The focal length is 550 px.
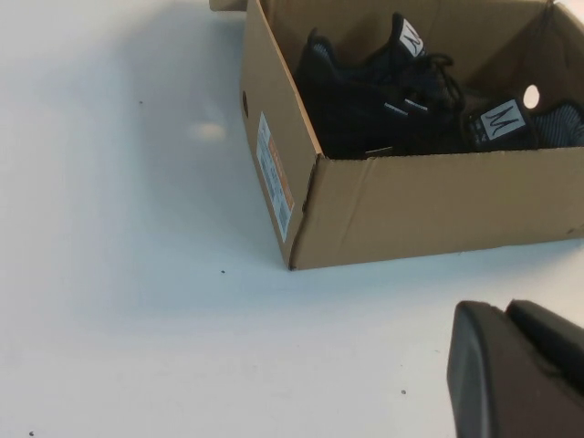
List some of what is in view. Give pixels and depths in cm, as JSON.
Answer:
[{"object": "label", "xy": [275, 178], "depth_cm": 45.1}, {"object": "box", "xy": [438, 205], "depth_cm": 41.9}]

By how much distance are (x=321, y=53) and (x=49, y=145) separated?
0.255 metres

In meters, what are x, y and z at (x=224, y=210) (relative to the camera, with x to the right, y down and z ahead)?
(-0.056, -0.018, 0.483)

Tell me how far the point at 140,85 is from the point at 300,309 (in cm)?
30.6

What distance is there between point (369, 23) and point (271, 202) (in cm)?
20.2

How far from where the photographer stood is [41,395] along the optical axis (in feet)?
1.171

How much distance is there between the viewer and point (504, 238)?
1.602ft

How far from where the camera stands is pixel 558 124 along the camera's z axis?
53.3 centimetres

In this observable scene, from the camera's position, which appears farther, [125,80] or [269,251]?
[125,80]

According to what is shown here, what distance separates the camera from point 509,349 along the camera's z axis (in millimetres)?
78

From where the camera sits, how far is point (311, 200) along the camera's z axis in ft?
1.248

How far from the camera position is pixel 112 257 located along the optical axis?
43.3cm

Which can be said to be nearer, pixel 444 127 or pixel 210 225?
pixel 210 225

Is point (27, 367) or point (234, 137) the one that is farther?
point (234, 137)

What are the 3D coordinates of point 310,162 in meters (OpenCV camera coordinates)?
(0.014, -0.045, 0.365)

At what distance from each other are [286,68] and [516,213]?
221mm

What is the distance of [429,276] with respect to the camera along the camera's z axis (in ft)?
1.534

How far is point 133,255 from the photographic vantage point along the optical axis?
43.8cm
